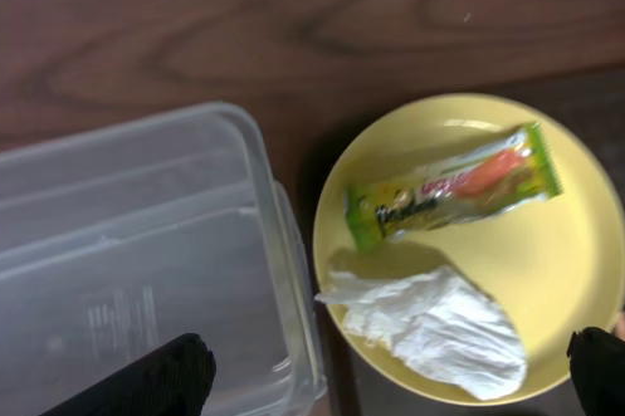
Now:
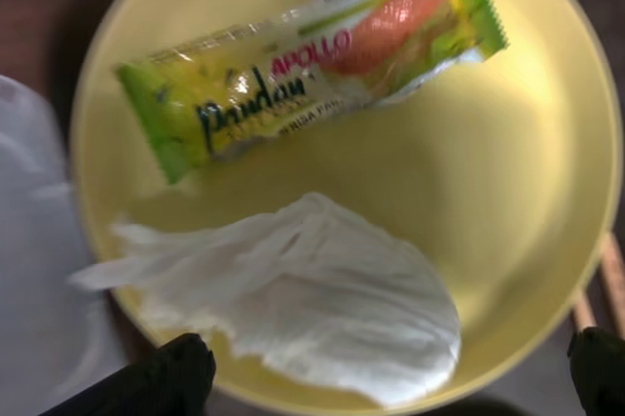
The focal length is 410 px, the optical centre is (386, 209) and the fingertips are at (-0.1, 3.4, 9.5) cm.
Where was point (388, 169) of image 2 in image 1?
[486, 258]
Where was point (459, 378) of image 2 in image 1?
[525, 390]
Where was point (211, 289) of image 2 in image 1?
[382, 314]
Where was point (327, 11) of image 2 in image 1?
[458, 163]
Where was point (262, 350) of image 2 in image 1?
[407, 355]
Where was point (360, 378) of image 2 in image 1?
[465, 380]
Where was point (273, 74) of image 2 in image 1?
[421, 193]
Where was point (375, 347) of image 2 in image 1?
[475, 362]
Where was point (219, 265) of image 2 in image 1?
[389, 301]
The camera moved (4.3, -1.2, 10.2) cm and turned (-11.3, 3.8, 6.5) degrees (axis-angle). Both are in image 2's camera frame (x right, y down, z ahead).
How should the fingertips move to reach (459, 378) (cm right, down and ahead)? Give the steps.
Match in image 1: (525, 390)
Lens distortion: small
With the camera's turn undone = (525, 390) rotated by (11.3, -3.8, -6.5) degrees = (502, 284)
Disparity in y = 284 - 378 = -94 px
Pixels from centre = 284 - 209 = 75 px
Depth = (focal length * move down - pixels from centre * move ahead) / disparity = (410 * (-1.2) - 75 * 10.2) / (-94) = (-492 - 765) / (-94) = -1257 / (-94) = 13.4 cm
Right of the camera = (x - centre x) * depth / focal length = (459 - 386) * 13.4 / 410 = 2.4 cm
Down from the camera = (y - centre y) * depth / focal length = (378 - 209) * 13.4 / 410 = 5.5 cm
Offset = (right, down, depth) - fingertips = (2.4, 5.5, 13.4) - (-0.1, 3.4, 9.5) = (2.5, 2.1, 3.9) cm
Would closing now pinch that exact spot? no
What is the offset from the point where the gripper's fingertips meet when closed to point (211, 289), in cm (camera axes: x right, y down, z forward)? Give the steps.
Match in image 1: (382, 314)
Lens distortion: small
With the camera's turn undone = (382, 314) rotated by (11.3, -3.8, -6.5) degrees = (362, 233)
Disparity in x = 362 - 211 = 151 px
Pixels from centre = 362 - 386 = -24 px
Depth = (focal length * move right - pixels from centre * move ahead) / disparity = (410 * 4.3 - (-24) * 10.2) / 151 = (1763 - (-244.8)) / 151 = 2007.8 / 151 = 13.3 cm
Right of the camera = (x - centre x) * depth / focal length = (211 - 386) * 13.3 / 410 = -5.7 cm
Down from the camera = (y - centre y) * depth / focal length = (289 - 209) * 13.3 / 410 = 2.6 cm
Offset = (right, down, depth) - fingertips = (-5.7, 2.6, 13.3) - (-0.1, 3.4, 9.5) = (-5.6, -0.8, 3.8) cm
Would closing now pinch that exact spot? no
